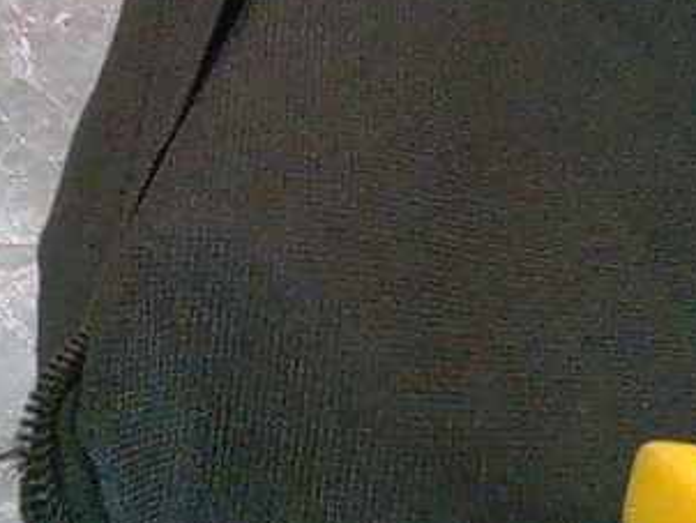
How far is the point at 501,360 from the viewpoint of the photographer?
0.145 m

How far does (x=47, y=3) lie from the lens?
0.252m

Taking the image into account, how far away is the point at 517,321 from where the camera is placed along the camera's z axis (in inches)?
5.82

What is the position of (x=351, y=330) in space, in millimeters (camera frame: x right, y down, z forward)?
(0, 10, 132)

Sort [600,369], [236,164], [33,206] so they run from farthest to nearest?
[33,206] > [600,369] > [236,164]

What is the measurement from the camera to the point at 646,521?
9.5 centimetres

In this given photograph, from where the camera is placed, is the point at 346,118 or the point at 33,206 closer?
the point at 346,118

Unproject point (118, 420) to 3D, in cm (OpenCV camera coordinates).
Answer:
(-3.1, 2.1, 12.4)

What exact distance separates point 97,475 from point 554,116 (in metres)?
0.095

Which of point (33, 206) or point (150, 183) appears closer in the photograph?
point (150, 183)

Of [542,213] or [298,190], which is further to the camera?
[542,213]

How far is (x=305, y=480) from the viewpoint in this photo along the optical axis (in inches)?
5.09

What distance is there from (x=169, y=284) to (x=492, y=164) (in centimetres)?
5.9

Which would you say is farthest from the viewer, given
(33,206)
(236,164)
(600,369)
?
(33,206)

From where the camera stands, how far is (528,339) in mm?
148

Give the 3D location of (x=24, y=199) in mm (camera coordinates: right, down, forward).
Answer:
(-91, -17, 246)

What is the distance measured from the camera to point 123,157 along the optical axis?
0.146m

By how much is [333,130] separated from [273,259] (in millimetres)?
23

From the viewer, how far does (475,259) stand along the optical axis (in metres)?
0.147

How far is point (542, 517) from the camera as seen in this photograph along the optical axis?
0.486 ft

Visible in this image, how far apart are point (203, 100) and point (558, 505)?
84mm

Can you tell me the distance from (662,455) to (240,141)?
71 millimetres
